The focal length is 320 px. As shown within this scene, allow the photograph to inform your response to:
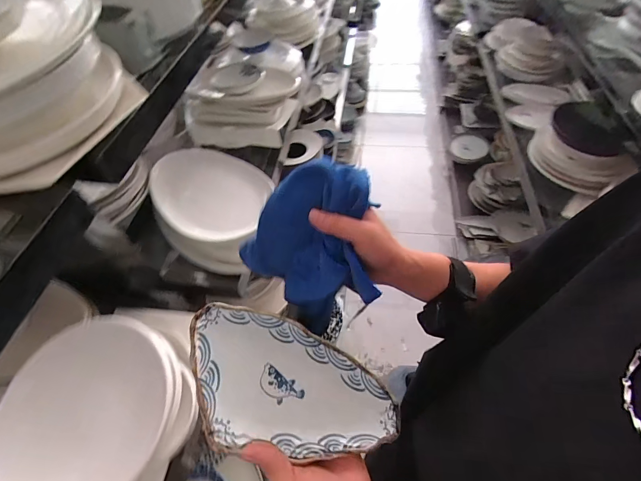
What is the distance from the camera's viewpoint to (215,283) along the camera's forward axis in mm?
723

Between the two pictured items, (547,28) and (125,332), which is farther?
(547,28)

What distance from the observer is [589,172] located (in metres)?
1.21

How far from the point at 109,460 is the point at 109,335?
16.6 centimetres

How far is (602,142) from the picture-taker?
1433 mm

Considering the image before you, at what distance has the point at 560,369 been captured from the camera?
0.744 ft

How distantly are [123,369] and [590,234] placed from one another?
23.32 inches

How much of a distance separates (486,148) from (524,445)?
203.7 centimetres

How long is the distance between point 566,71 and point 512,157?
0.71 meters

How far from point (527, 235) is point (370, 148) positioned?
50.18 inches

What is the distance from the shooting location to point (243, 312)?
1.188ft

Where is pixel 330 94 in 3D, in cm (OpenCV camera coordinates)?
(5.8, -87.2, 194.6)

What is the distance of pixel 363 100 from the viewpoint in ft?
8.25

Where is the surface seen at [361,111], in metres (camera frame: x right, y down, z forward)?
(0.319, -0.995, 2.510)

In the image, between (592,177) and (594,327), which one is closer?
(594,327)

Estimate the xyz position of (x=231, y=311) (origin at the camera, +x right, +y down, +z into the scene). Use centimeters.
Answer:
(-9.9, 7.8, 36.0)

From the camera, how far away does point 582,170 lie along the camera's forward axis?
1.21 m

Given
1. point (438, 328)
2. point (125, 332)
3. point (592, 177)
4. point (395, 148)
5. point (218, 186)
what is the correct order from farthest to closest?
point (395, 148), point (592, 177), point (218, 186), point (125, 332), point (438, 328)

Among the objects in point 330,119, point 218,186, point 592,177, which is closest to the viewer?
point 218,186

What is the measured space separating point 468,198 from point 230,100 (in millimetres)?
1460

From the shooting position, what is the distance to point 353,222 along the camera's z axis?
13.60 inches

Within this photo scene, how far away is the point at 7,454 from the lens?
41.1 centimetres

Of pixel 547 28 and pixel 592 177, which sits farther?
pixel 547 28
